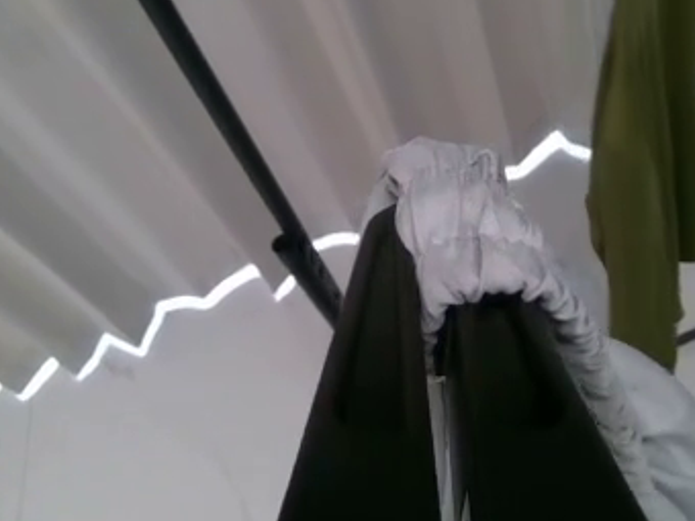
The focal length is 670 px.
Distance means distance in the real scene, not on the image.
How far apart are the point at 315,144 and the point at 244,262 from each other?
1.205 feet

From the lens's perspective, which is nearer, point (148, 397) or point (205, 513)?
point (205, 513)

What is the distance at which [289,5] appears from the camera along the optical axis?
116.4 centimetres

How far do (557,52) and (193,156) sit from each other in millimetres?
782

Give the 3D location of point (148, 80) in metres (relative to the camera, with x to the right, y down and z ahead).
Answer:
(-0.360, -0.326, 1.203)

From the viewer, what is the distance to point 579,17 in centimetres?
130.7

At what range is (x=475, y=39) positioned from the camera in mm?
1311

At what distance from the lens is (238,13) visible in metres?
1.15

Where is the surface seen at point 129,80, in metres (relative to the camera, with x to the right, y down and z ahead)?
(-0.387, -0.321, 1.184)

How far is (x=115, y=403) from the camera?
1578 mm

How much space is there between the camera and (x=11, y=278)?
1.44 metres

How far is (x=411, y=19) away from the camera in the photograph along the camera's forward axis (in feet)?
4.08

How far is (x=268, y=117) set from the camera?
4.417 feet

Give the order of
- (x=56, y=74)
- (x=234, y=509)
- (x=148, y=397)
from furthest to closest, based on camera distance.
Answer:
(x=148, y=397), (x=234, y=509), (x=56, y=74)

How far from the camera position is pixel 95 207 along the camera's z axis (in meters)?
1.41

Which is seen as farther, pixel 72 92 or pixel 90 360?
pixel 90 360

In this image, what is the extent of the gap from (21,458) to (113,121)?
854 millimetres

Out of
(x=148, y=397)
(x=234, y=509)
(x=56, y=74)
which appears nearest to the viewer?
(x=56, y=74)

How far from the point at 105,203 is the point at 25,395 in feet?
1.99

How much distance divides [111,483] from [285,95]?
2.979 feet

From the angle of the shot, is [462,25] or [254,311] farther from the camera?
[254,311]

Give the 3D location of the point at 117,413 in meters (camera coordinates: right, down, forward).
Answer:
(-0.530, 0.354, 1.561)

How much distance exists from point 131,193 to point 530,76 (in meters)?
0.88
